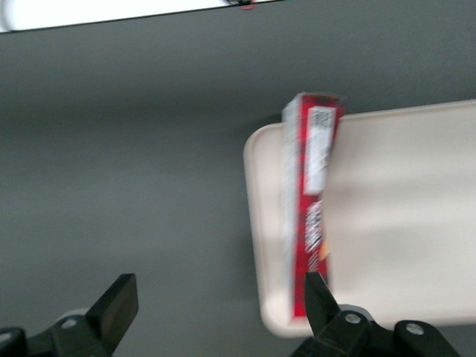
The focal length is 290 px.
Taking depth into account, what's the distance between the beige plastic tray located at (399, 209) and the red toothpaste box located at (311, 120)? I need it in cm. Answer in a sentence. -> Going straight from the beige plastic tray located at (399, 209) to the red toothpaste box located at (311, 120) covers 18.2 centimeters.
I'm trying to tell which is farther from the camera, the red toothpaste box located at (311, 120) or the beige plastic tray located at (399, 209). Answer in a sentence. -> Seen from the camera, of the red toothpaste box located at (311, 120) and the beige plastic tray located at (399, 209) the further one is the beige plastic tray.
